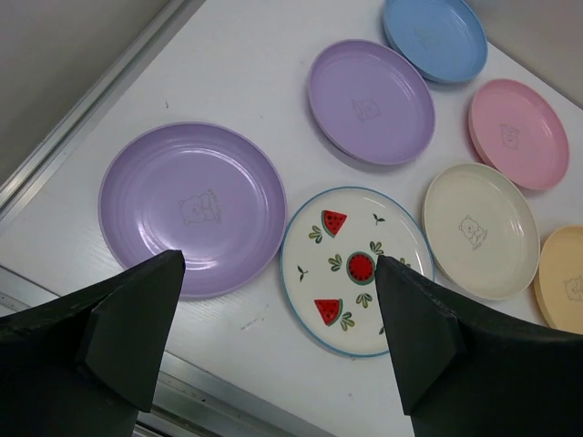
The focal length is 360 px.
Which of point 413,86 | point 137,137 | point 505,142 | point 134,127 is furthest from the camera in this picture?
point 505,142

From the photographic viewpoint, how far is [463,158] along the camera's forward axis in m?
0.548

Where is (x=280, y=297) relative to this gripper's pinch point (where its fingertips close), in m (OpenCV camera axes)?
(-0.007, 0.070, 0.262)

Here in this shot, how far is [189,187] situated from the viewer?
0.410 metres

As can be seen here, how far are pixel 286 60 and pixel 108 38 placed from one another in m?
0.228

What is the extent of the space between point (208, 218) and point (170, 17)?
0.294 meters

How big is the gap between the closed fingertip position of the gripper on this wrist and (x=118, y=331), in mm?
68

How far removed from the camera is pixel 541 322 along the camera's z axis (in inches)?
20.04

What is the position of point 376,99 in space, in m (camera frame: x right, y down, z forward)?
(0.125, -0.179, 0.523)

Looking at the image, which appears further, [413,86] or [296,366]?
[413,86]

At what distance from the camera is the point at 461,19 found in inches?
24.27

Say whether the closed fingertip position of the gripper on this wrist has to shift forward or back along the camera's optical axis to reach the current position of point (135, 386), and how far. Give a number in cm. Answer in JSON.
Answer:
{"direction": "back", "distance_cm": 4.2}

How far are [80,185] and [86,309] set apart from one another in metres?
0.351

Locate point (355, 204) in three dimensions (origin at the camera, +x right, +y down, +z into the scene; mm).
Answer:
(84, -23, 470)

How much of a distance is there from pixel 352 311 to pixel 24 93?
43.0 cm

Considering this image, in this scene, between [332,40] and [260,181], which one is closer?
[260,181]

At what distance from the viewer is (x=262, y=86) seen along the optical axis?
0.478 meters

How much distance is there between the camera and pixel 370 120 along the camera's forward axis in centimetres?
51.1

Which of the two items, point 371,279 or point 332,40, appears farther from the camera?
point 332,40

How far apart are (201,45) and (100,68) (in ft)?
0.433

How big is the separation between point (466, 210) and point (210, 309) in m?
0.385

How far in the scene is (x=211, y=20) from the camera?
1.586 feet

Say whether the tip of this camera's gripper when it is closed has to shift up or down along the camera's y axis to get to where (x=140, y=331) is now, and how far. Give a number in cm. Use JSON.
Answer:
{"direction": "down", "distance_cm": 1.7}

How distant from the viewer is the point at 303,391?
1.288 ft

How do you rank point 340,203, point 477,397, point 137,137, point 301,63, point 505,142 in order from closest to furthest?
point 477,397 < point 137,137 < point 340,203 < point 301,63 < point 505,142

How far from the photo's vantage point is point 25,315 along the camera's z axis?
0.080m

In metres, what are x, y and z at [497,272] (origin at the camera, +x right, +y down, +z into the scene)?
(0.295, 0.073, 0.508)
